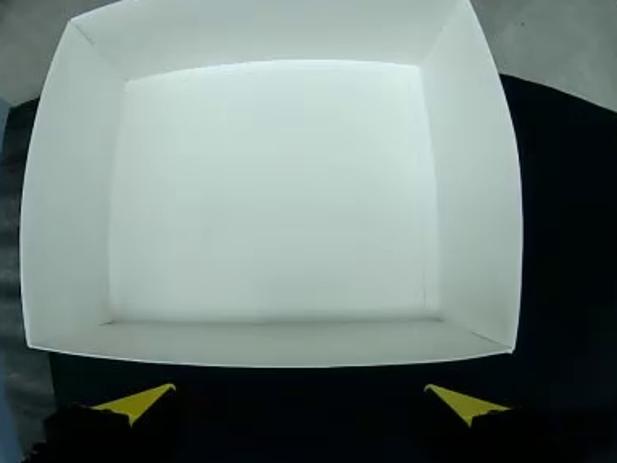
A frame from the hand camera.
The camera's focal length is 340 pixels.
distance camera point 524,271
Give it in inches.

14 inches

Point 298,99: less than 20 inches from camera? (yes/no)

yes

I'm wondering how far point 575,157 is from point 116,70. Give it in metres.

0.62 metres

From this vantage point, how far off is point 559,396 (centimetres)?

34 centimetres

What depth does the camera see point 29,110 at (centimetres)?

36 centimetres

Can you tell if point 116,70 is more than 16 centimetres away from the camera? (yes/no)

yes

